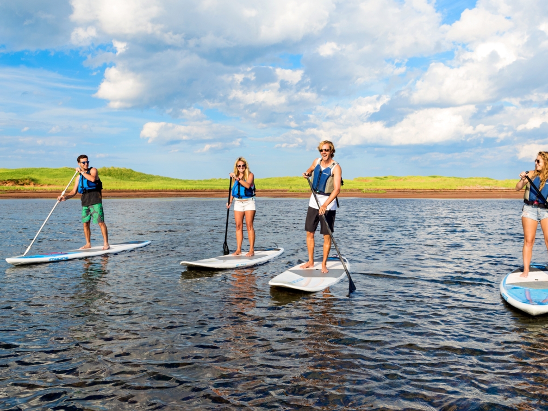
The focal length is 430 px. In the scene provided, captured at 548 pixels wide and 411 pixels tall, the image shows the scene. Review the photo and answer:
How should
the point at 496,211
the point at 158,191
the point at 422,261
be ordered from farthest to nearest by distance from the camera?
the point at 158,191 → the point at 496,211 → the point at 422,261

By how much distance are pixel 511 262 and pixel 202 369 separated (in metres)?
10.9

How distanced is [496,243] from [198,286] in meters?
12.4

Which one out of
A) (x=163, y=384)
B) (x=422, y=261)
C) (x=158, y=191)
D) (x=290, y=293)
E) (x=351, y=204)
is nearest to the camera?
(x=163, y=384)

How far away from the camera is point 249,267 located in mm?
12310

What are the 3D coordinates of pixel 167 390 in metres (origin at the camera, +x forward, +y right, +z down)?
(5.00, -1.22, 2.13)

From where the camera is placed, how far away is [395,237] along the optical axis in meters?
18.7

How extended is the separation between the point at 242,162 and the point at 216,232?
8.84 metres

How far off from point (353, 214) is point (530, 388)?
2689 centimetres

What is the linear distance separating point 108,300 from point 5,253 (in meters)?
8.22

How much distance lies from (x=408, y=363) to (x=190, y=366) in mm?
2862

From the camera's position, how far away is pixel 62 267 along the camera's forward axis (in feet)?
40.3

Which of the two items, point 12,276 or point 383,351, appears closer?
point 383,351

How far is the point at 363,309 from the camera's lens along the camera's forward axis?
8151mm

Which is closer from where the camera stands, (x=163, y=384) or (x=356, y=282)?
(x=163, y=384)

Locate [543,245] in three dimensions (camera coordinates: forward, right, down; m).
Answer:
(16.98, 10.59, 1.57)

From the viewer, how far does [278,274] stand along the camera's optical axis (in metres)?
10.9

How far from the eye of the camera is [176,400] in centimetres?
478

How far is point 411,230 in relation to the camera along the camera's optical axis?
21.2 metres

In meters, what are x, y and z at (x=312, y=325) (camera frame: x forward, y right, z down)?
(7.28, 0.64, 2.01)

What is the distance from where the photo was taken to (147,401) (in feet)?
15.6

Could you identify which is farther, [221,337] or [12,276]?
[12,276]

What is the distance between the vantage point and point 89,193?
1416cm
